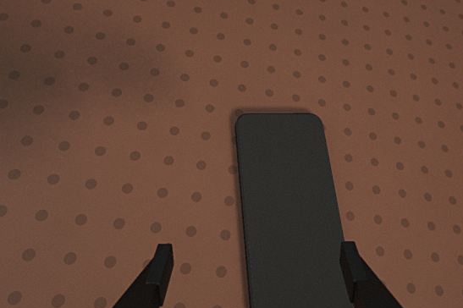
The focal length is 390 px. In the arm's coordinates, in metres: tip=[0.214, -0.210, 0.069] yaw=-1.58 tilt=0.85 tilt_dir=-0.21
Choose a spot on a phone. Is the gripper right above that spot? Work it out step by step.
Phone: at (289, 214)
Where the gripper would land if lowered straight down: (220, 269)
Error right in the picture ≈ 0.047 m
Error up in the picture ≈ 0.035 m
Picture right, in the arm's axes = (cos(yaw), sin(yaw)) = (cos(-1.58), sin(-1.58)) = (-0.009, -1.000)
Picture up, in the arm's axes = (-sin(yaw), cos(yaw)) = (1.000, -0.009)
Move = error right × picture right + error up × picture up = 0.047 × (-0.009, -1.000) + 0.035 × (1.000, -0.009) = (0.035, -0.047) m
Target = tip + move = (0.214, -0.210) + (0.035, -0.047) = (0.249, -0.257) m
Length of the move = √(0.035² + (-0.047)²) = 0.059 m
Lined up (within 0.02 m)? 0.059 ≥ 0.02, so no
